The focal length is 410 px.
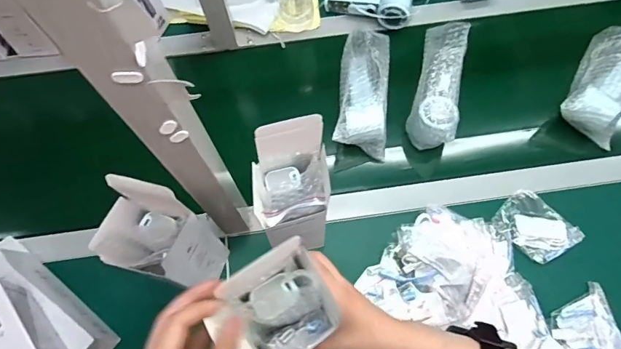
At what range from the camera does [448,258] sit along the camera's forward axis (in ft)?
1.777

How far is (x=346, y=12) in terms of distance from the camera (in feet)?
2.451

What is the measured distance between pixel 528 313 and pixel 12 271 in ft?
2.180

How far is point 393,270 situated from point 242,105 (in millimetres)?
535

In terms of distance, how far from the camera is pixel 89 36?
23.0 cm

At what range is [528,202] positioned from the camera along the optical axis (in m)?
0.606

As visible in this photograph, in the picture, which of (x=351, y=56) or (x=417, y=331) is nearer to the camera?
(x=417, y=331)

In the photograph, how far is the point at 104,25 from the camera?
0.731ft

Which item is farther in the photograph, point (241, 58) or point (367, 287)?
point (241, 58)

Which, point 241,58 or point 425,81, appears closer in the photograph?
point 425,81

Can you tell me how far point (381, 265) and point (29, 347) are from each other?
0.421 meters

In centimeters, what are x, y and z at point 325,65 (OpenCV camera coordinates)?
(3.1, -23.3, 88.3)

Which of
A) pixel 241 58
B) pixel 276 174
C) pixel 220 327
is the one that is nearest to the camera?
pixel 220 327

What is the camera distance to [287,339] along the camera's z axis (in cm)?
37.0

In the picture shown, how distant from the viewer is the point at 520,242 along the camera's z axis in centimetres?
58.5

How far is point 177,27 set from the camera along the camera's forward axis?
0.757 meters

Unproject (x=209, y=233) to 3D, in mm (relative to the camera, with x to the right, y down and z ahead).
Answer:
(-127, 74, 518)

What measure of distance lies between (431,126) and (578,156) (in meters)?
0.276

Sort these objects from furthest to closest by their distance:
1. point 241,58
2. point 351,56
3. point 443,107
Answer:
point 241,58 > point 351,56 > point 443,107

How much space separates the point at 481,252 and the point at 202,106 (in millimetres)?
639

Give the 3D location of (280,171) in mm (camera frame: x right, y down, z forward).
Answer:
(-34, -3, 471)

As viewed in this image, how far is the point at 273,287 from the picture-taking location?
351 millimetres

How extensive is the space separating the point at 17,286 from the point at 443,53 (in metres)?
0.662
